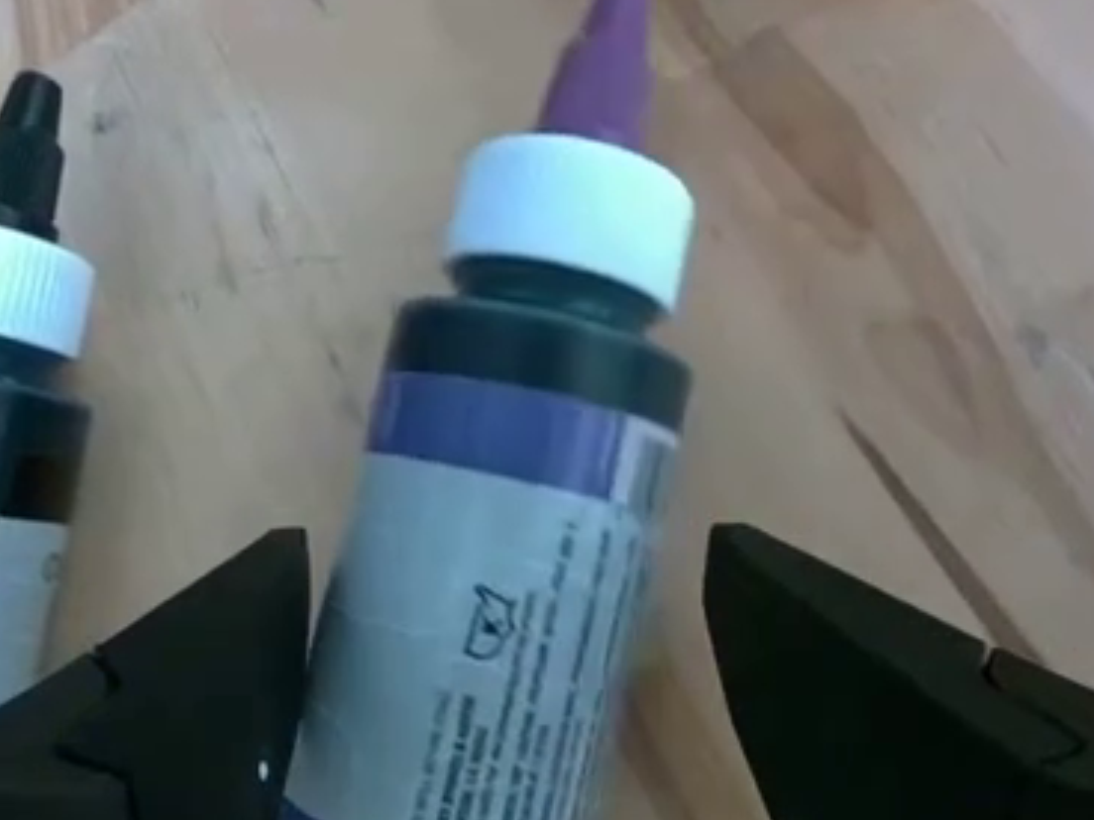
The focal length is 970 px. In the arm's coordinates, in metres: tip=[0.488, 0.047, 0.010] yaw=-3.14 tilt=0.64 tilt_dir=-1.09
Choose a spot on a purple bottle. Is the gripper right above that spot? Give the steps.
Purple bottle: at (489, 586)
Where the gripper would land: (529, 581)
Offset right in the image ≈ 0.000 m
Offset up in the image ≈ -0.001 m
Image right, in the arm's axes = (cos(yaw), sin(yaw)) = (cos(-3.14), sin(-3.14)) = (-1.000, -0.002)
Image up, in the arm's axes = (-sin(yaw), cos(yaw)) = (0.002, -1.000)
Move = offset right × image right + offset up × image up = 0.000 × (-1.000, -0.002) + (-0.001) × (0.002, -1.000) = (0.000, 0.001) m
Target = tip + move = (0.488, 0.047) + (0.000, 0.001) = (0.488, 0.048) m
Distance to move = √(0.000² + 0.001²) = 0.001 m
Lined up (within 0.02 m)? 0.001 < 0.02, so yes
